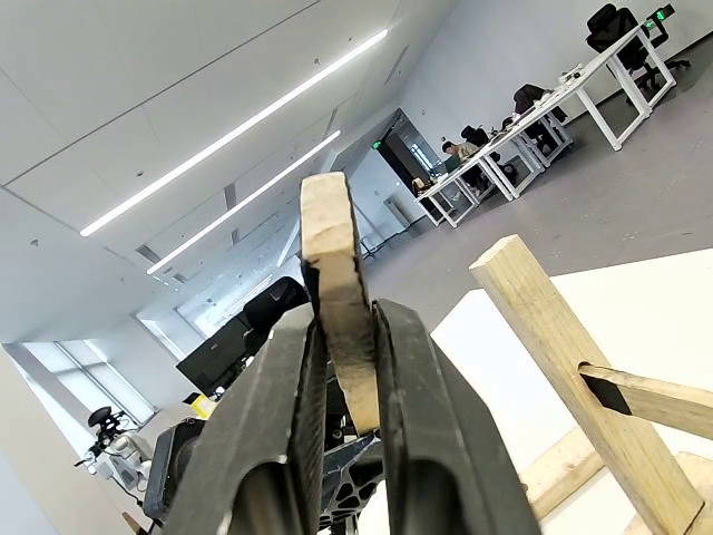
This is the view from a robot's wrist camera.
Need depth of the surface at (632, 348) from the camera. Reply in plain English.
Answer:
Close to 379 millimetres.
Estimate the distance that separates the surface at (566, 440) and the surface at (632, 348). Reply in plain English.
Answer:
Approximately 147 millimetres.
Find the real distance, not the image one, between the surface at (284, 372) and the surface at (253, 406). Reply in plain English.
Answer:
Somewhere around 9 millimetres.
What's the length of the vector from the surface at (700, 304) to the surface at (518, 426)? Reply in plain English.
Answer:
I'd say 233 millimetres.
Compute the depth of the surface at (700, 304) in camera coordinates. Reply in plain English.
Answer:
It's about 359 millimetres away.
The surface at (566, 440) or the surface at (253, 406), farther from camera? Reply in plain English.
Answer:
That's the surface at (566, 440).
